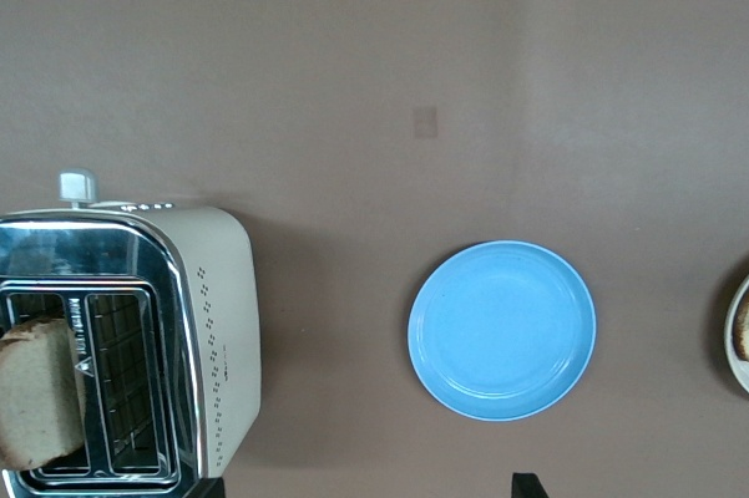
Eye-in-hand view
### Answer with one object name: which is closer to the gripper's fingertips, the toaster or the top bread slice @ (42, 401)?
toaster

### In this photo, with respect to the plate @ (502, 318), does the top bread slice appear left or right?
left

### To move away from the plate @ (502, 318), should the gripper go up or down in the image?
down

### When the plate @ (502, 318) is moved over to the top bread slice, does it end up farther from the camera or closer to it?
closer

